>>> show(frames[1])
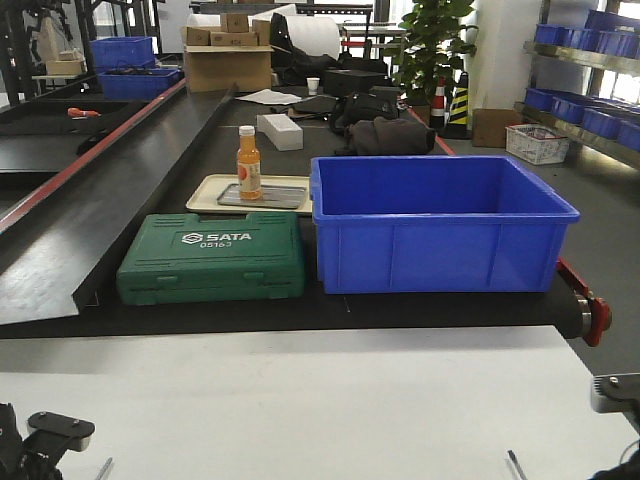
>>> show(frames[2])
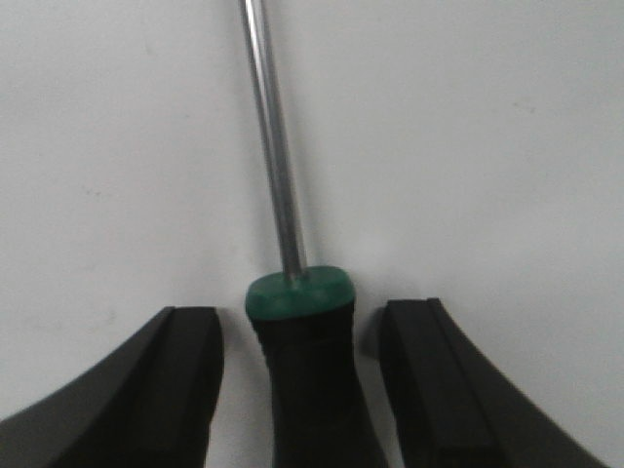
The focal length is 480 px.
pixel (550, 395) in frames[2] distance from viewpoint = 14 centimetres
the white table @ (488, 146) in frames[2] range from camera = 13 centimetres
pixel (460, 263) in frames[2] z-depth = 13 centimetres
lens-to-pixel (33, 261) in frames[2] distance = 13 centimetres
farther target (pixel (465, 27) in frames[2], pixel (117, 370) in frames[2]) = pixel (465, 27) in frames[2]
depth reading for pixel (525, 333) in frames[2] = 13 centimetres
